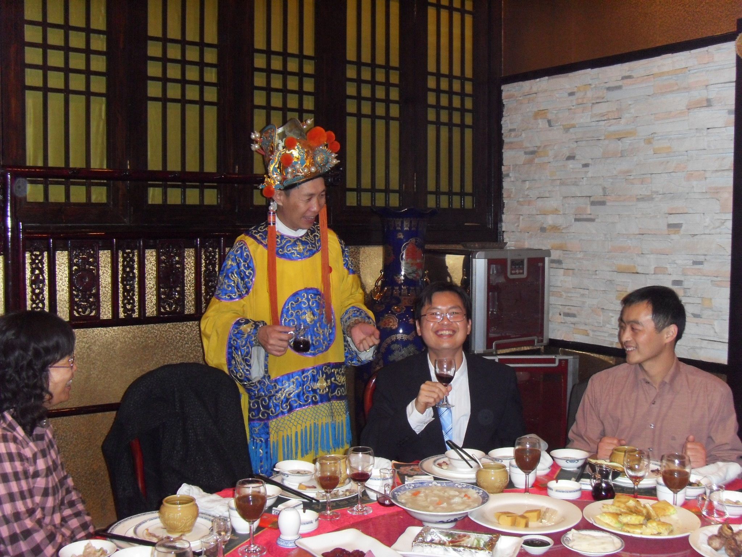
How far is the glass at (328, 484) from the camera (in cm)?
208.8
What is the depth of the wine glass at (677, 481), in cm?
203.3
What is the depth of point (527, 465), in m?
2.163
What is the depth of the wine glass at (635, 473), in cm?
212.8
